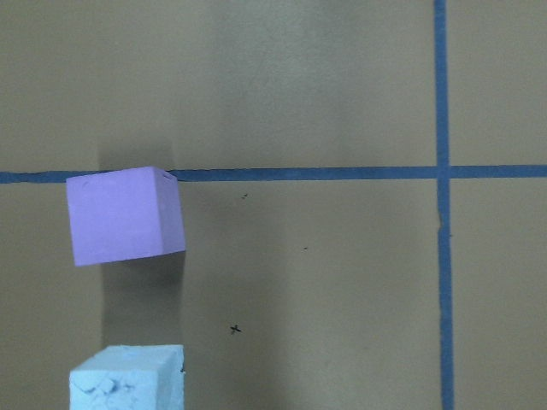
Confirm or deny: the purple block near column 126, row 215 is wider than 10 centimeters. No
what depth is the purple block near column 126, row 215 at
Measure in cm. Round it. Roughly 26 centimeters from the viewpoint.
